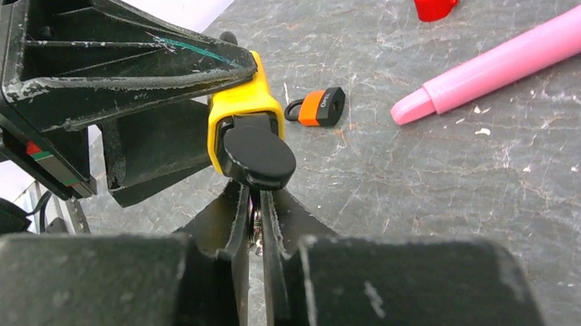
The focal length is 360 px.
(1) If the orange padlock and the key at (258, 155) were towed in a line straight toward the camera, would the key at (258, 155) be in front?
Solution: Yes.
(2) In a camera frame with z pointing forward, is the z-offset from the key at (258, 155) to the orange padlock negative or positive?
Solution: Positive.
